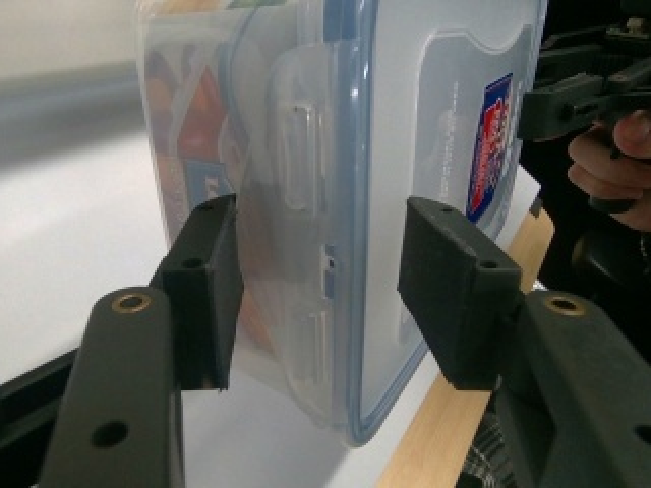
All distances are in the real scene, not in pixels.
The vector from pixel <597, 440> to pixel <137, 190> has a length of 21.9 cm.
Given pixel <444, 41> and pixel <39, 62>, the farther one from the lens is pixel <39, 62>.
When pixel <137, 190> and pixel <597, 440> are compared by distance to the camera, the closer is pixel <597, 440>.
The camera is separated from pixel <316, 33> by 9.3 cm.
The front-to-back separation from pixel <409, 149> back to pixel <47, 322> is 3.2 cm.
